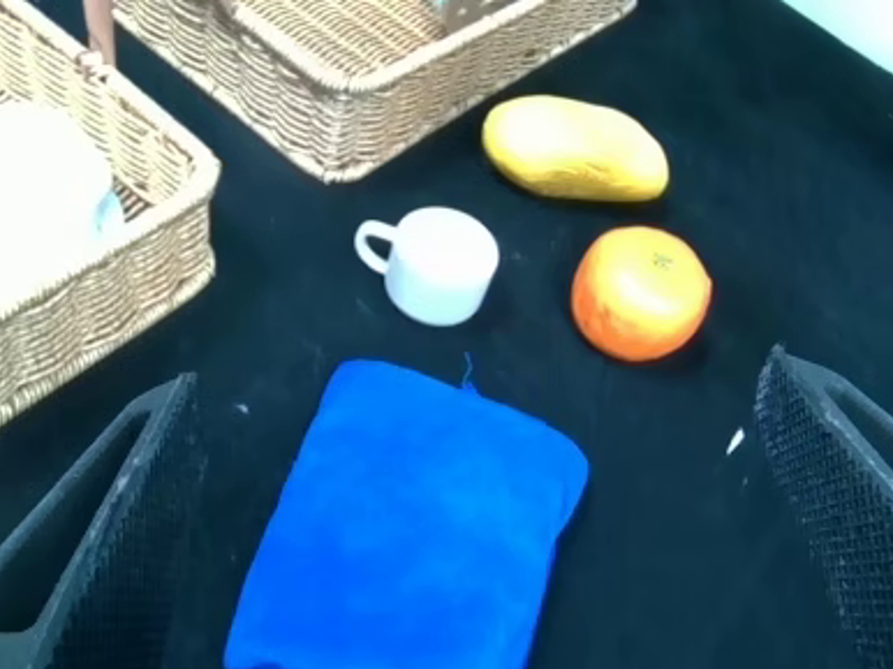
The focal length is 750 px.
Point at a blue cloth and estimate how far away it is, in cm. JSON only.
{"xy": [392, 598], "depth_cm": 28.2}
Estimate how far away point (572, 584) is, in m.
0.342
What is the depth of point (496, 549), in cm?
30.7
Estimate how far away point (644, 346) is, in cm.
40.5
